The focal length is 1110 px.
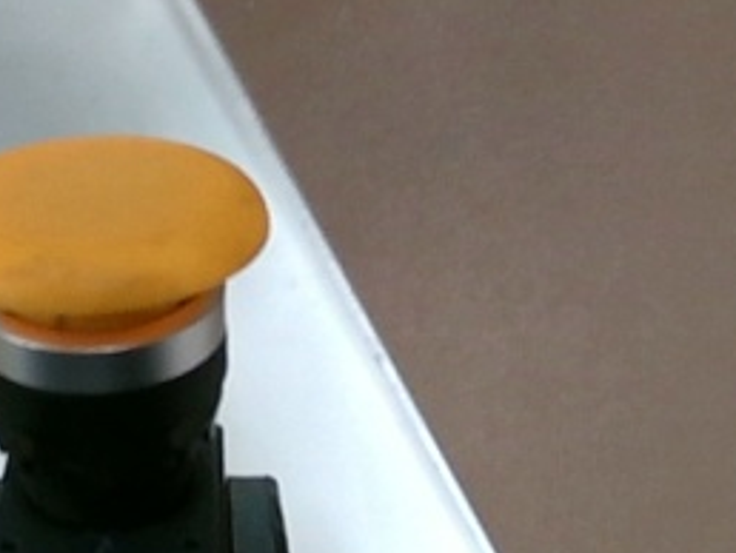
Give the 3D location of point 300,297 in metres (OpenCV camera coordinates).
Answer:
(-0.012, 0.004, 0.198)

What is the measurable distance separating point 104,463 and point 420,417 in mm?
345

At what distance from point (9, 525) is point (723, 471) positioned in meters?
0.412

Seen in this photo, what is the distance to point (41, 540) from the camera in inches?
5.01

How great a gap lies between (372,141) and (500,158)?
49mm

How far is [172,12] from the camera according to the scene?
0.173 m

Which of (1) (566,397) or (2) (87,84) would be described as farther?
(1) (566,397)

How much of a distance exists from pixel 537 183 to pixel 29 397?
1.091ft

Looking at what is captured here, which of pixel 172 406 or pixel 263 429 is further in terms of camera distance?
pixel 263 429

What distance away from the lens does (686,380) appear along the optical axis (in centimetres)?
47.4

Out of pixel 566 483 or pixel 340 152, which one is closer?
pixel 340 152

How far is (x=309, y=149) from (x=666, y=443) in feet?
0.637

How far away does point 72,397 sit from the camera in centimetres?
11.8

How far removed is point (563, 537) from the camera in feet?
1.622

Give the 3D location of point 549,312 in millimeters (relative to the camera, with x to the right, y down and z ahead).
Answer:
(69, 13, 453)

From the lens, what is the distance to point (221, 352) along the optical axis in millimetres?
127

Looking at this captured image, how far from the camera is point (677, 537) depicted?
19.78 inches

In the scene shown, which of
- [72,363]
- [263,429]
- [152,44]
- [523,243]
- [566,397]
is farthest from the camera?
[566,397]

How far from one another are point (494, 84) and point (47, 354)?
0.319 m

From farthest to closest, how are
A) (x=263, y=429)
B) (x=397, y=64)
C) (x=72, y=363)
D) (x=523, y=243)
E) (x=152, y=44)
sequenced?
1. (x=523, y=243)
2. (x=397, y=64)
3. (x=263, y=429)
4. (x=152, y=44)
5. (x=72, y=363)

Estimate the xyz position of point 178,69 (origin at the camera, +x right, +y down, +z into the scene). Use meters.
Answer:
(-0.031, -0.034, 0.177)

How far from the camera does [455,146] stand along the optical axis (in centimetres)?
42.1

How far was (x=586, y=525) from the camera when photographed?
494 millimetres
